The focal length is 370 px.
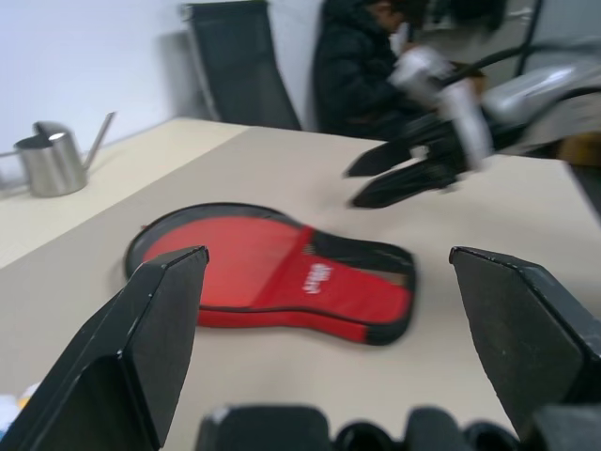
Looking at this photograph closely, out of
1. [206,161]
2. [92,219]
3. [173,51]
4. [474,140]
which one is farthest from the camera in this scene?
[173,51]

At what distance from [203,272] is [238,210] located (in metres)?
0.340

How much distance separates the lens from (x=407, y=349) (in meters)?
0.273

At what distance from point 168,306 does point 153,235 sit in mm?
341

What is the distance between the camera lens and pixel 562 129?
283 mm

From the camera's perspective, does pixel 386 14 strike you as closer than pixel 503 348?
No

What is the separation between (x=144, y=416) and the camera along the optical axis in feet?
0.209

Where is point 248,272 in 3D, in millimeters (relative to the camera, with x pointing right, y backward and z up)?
(-48, -341, -42)

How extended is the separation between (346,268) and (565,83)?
0.221 metres

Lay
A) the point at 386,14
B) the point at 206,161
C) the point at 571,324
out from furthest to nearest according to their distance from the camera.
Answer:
the point at 386,14, the point at 206,161, the point at 571,324

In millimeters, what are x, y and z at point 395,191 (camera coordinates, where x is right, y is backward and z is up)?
(78, -307, 30)

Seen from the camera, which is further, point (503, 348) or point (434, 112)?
point (434, 112)

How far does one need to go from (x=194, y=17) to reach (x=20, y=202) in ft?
1.707

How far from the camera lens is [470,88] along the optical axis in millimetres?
279

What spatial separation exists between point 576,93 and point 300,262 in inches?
9.99

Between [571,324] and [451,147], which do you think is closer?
[571,324]

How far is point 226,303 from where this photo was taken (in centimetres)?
30.4

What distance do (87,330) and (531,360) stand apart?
0.264 feet

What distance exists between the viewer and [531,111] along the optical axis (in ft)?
0.919

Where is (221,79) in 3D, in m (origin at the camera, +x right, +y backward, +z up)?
(-0.183, -0.851, 0.340)

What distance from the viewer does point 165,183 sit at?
0.540 m

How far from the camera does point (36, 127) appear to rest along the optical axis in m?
0.513

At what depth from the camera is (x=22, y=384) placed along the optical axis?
0.809 ft
